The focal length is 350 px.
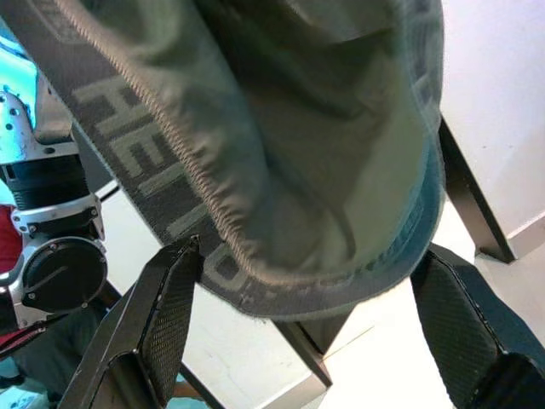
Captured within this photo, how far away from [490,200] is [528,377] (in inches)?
42.46

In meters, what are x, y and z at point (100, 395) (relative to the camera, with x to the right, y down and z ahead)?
(-0.032, 0.037, 0.064)

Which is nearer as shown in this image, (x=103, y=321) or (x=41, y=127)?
(x=103, y=321)

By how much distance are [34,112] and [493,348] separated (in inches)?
13.38

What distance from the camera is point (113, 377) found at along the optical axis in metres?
0.064

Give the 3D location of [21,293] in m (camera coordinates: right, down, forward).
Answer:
(-0.210, 0.082, 0.288)

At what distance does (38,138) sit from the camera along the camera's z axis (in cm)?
29.3

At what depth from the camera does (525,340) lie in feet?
0.217

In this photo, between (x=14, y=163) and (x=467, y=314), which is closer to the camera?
(x=467, y=314)

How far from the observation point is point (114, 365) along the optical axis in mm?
65

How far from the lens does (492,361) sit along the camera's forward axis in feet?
0.217

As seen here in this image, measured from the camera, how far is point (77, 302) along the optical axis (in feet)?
1.026

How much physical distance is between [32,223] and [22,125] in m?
0.082

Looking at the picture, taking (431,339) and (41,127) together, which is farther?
(41,127)

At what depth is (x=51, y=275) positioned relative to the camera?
0.297m

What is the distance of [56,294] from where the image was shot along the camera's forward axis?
0.991 ft

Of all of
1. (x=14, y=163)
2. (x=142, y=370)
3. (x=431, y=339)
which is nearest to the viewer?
(x=142, y=370)

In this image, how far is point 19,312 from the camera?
0.951 feet

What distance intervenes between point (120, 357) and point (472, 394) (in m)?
0.072

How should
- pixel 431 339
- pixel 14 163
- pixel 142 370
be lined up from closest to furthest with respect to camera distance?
pixel 142 370 → pixel 431 339 → pixel 14 163

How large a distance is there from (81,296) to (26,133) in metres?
0.150

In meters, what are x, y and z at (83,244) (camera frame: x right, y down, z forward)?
(-0.169, 0.043, 0.309)

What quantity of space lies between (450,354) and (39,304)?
32.9cm
